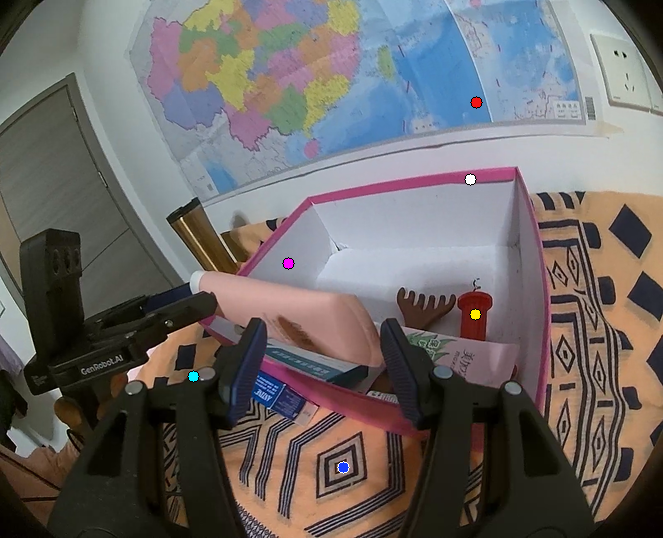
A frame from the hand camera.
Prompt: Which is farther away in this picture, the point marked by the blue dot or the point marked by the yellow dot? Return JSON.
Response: {"result": "point marked by the yellow dot"}

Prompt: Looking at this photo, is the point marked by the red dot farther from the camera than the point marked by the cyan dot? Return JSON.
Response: {"result": true}

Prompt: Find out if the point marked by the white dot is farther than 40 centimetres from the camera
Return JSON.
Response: {"result": false}

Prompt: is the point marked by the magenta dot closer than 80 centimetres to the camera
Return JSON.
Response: {"result": true}

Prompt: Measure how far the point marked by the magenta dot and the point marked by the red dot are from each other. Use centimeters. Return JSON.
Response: {"result_cm": 32.2}

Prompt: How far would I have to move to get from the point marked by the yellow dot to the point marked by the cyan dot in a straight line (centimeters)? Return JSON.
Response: {"result_cm": 21.8}

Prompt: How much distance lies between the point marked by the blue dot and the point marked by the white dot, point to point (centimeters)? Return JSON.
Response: {"result_cm": 30.5}

